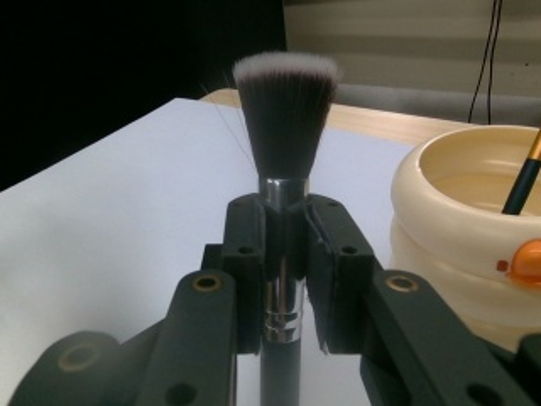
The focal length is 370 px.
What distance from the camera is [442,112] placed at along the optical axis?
1.471 meters

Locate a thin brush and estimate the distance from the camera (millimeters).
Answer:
(538, 153), 190 millimeters

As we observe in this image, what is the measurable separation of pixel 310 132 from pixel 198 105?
1.784ft

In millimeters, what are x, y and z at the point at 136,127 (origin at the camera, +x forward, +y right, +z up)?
(564, -211, 118)

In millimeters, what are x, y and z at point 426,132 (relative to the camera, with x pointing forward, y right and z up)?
(445, 185, 83)

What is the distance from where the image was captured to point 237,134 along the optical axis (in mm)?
482

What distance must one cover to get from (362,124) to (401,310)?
1.490ft

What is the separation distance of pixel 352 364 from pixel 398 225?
8.6 cm

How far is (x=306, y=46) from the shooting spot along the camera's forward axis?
1.641 meters

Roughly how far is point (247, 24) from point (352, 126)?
2.763 feet

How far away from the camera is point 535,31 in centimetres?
116.5

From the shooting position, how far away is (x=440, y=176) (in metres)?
0.226

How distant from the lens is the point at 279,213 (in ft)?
0.269

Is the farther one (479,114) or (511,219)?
(479,114)

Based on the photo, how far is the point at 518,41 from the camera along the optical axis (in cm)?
120.0

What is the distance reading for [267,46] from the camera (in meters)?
1.266

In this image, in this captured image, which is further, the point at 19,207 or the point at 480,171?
the point at 19,207

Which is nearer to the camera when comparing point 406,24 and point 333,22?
point 406,24

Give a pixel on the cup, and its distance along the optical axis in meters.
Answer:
(484, 246), 0.159 meters
